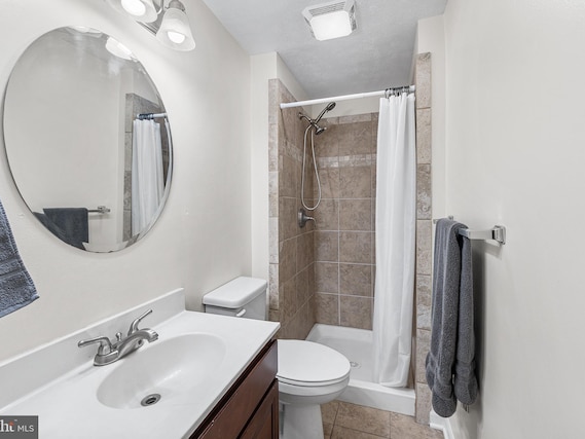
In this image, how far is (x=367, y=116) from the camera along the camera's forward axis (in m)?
2.56

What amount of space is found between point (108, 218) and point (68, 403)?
0.55 meters

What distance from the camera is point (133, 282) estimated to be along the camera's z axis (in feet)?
3.44

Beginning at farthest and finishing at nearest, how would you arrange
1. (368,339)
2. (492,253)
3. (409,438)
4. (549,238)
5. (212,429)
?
(368,339), (409,438), (492,253), (212,429), (549,238)

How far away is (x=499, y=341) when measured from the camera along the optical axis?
0.82 metres

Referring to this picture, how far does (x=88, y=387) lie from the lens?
2.50 feet

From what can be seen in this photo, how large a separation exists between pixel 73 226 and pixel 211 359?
2.08ft

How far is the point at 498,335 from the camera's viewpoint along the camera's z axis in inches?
32.7

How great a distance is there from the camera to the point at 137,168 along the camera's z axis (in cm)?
108

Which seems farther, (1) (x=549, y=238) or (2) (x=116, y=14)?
(2) (x=116, y=14)

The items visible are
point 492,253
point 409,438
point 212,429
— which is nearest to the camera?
point 212,429

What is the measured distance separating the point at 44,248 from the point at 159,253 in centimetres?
41

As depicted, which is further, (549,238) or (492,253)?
(492,253)

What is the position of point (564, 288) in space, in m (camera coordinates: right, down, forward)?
(0.52, 0.13, 0.51)

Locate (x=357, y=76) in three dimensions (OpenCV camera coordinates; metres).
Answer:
(0.53, -1.18, 2.24)

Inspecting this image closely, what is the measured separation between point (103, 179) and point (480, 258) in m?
1.39

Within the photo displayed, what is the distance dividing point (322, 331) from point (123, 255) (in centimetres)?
221

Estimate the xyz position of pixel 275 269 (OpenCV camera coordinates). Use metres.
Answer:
(-0.12, 0.34, 1.87)

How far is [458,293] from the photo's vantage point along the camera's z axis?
0.94 meters

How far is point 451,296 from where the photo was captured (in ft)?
3.08

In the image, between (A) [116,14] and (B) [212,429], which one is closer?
(B) [212,429]

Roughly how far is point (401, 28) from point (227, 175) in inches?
53.5

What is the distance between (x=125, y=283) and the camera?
3.35 ft
